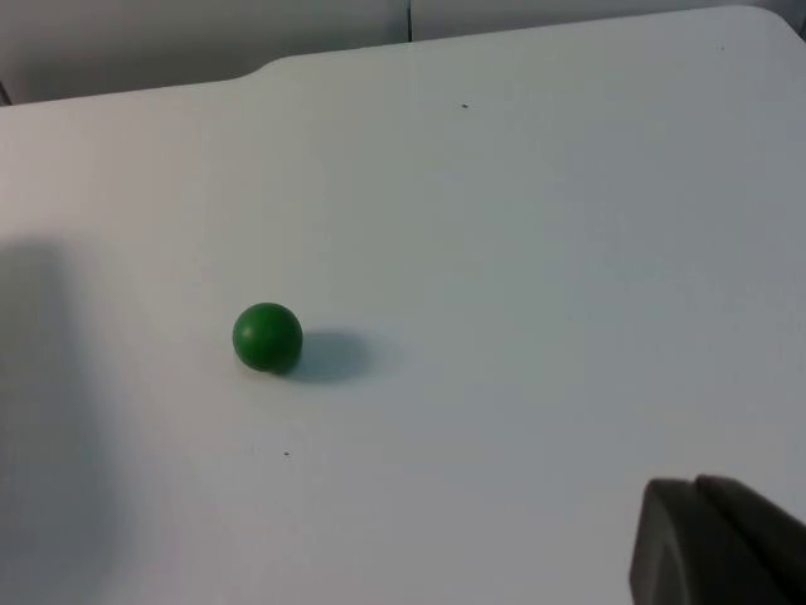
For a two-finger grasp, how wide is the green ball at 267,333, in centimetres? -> 4.1cm
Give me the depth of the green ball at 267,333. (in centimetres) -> 45.3cm
